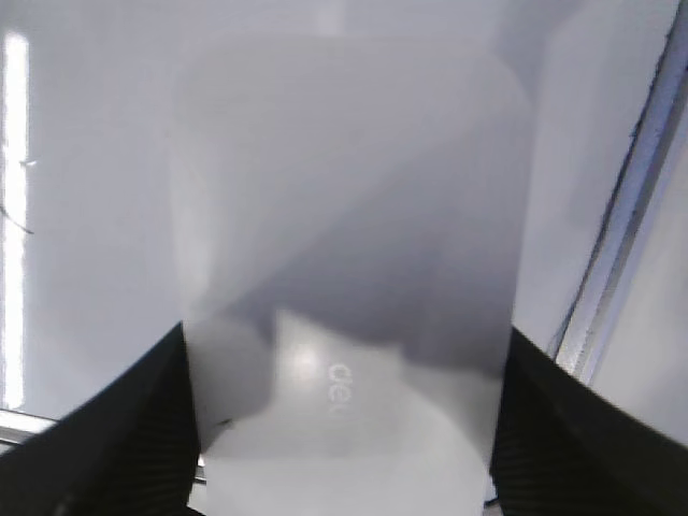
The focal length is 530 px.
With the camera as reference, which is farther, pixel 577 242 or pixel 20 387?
pixel 20 387

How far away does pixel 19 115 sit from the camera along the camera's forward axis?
0.224 meters

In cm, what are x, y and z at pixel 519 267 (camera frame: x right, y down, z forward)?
(7.7, 1.3, 23.5)

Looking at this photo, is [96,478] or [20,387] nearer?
[96,478]

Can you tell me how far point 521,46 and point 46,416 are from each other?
11.03 inches

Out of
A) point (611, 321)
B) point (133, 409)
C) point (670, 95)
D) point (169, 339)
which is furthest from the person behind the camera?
point (611, 321)

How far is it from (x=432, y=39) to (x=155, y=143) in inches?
4.83

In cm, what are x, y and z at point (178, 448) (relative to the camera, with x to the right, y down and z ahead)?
(-3.0, 3.8, 9.6)

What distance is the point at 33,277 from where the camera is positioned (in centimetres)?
24.6

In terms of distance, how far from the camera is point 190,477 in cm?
10.3

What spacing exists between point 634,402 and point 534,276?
89 mm

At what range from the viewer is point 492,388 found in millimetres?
104

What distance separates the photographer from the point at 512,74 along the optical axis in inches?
8.28

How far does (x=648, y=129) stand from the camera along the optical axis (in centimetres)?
21.4

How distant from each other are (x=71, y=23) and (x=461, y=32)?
15.5 cm

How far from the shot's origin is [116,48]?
215 mm

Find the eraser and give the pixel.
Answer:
(355, 214)

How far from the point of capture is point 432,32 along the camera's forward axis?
20.8 cm
